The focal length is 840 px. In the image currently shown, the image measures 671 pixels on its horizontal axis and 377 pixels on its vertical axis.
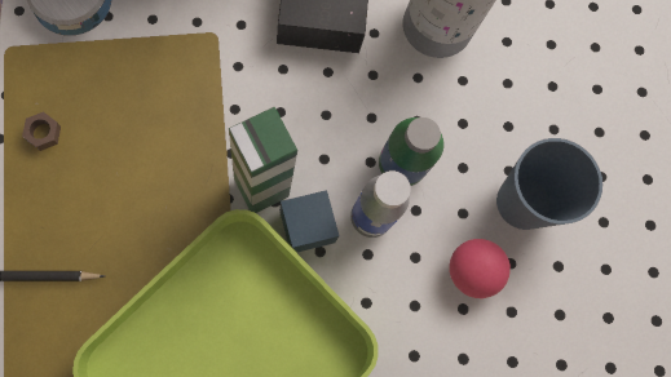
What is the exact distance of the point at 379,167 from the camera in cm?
85.8

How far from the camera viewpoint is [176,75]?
858 millimetres

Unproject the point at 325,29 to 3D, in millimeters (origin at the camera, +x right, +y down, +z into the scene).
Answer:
(-10, -160, 831)

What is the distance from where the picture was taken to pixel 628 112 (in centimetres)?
89.7

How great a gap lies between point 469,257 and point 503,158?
133mm

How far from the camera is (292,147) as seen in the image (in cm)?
66.4

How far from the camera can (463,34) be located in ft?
2.734

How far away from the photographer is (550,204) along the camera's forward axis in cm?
86.2

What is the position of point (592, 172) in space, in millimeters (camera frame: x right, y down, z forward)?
(233, -15, 780)

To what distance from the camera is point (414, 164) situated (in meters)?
0.779

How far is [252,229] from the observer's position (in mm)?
829
